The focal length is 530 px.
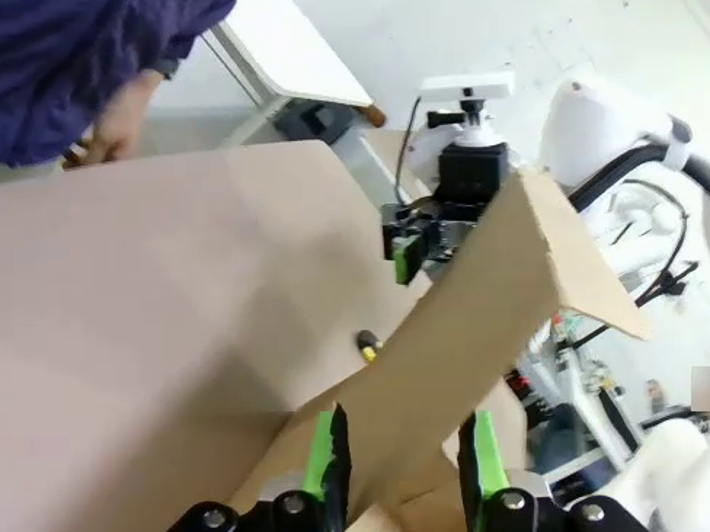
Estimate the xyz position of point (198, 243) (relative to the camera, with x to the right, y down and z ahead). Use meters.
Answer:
(-0.139, -0.020, 0.454)

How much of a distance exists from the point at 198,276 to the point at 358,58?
3007 millimetres

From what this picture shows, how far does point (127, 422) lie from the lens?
297mm

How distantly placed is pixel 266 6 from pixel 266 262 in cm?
85.0

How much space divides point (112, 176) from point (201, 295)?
0.419 feet

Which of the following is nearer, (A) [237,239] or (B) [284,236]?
(A) [237,239]

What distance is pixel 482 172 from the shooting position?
411mm

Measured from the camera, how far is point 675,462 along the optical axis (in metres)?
0.648

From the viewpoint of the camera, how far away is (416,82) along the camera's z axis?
3.086 meters

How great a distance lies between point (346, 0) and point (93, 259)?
9.461 ft

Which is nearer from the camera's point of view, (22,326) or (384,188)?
(22,326)

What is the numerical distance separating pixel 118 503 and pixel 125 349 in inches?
4.22

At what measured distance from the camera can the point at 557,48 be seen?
9.226 feet

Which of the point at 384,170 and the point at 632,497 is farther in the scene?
the point at 384,170

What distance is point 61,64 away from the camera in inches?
11.87

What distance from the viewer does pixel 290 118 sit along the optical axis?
284.4cm

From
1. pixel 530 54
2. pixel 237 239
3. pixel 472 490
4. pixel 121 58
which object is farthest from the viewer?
pixel 530 54

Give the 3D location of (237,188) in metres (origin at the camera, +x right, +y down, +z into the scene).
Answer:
(-0.128, -0.085, 0.563)

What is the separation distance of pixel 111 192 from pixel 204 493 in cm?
24.7

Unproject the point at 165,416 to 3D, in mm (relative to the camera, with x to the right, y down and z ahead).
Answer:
(-126, 98, 323)

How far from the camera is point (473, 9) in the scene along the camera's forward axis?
286.8 centimetres

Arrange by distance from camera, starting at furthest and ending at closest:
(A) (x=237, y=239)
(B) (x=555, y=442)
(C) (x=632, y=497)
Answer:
(B) (x=555, y=442)
(C) (x=632, y=497)
(A) (x=237, y=239)

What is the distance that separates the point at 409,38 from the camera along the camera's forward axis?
301.4 centimetres
